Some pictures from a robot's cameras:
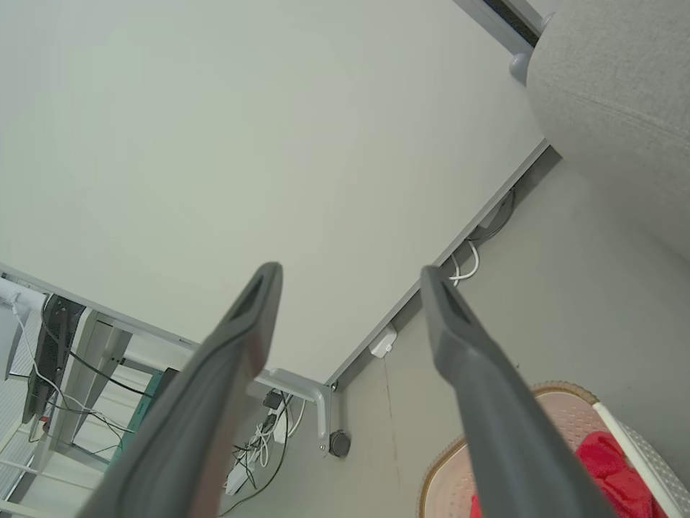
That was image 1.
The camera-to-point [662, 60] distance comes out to 21cm.
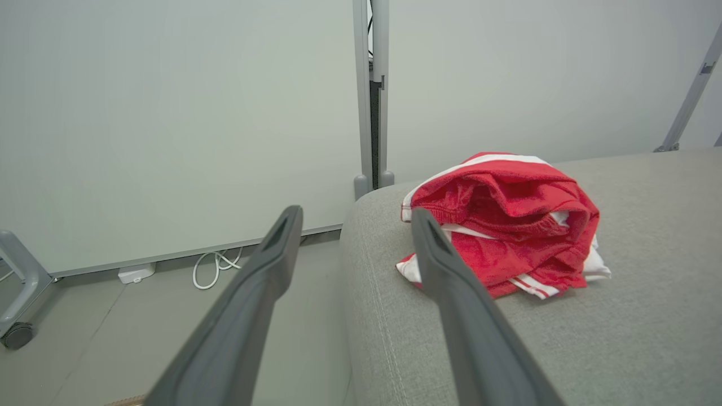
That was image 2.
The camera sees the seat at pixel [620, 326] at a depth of 24cm.
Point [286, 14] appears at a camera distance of 55cm.
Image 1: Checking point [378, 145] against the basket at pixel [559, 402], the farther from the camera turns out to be point [378, 145].
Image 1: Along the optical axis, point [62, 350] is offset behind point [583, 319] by 44cm.
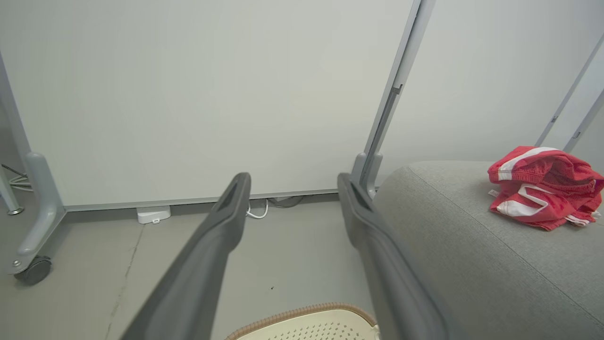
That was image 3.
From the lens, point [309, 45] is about 62cm away.
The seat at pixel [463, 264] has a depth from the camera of 41cm.
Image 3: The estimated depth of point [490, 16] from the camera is 73cm.
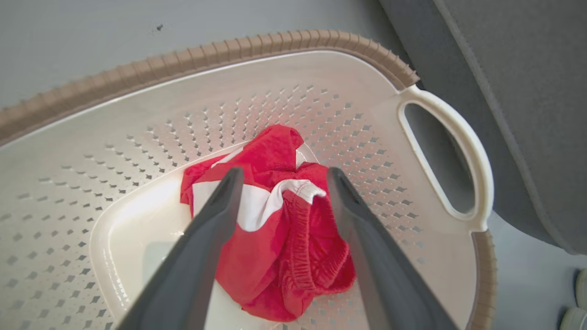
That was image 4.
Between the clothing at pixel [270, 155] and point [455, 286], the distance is 18cm.
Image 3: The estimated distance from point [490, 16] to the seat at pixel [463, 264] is 82cm.
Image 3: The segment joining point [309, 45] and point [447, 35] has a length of 47cm.
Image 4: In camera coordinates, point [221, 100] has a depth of 16cm.
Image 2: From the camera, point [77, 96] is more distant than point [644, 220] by 19cm.
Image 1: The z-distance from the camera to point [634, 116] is 23cm.
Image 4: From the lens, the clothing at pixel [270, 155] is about 22cm away.
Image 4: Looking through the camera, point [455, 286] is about 16cm away.
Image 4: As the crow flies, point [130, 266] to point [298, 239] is 17cm.
